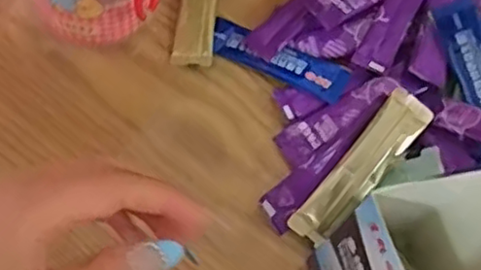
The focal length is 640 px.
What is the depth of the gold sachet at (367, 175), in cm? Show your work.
Edges: (418, 99), (304, 238)
Real size ~ 10.4 cm
Apparent size = sqrt((418 - 304)**2 + (238 - 99)**2) = 180 px
Depth = focal length * real size / apparent size = 640 * 10.4 / 180 = 37.0 cm
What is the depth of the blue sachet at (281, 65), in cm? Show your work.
Edges: (214, 32), (347, 89)
Real size ~ 9.4 cm
Apparent size = sqrt((347 - 214)**2 + (89 - 32)**2) = 145 px
Depth = focal length * real size / apparent size = 640 * 9.4 / 145 = 41.5 cm
